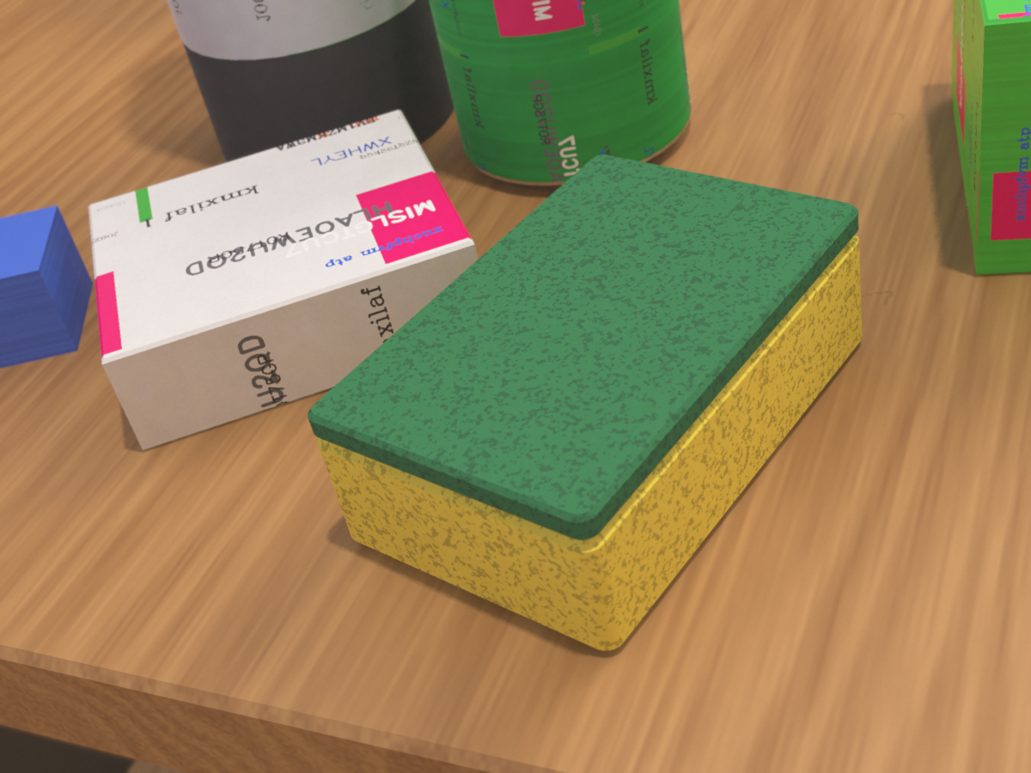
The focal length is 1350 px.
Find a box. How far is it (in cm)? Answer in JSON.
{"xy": [268, 274], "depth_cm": 31.1}
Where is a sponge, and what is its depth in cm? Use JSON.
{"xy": [595, 390], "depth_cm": 24.4}
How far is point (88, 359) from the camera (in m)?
0.35
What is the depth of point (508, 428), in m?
0.24
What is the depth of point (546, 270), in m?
0.28
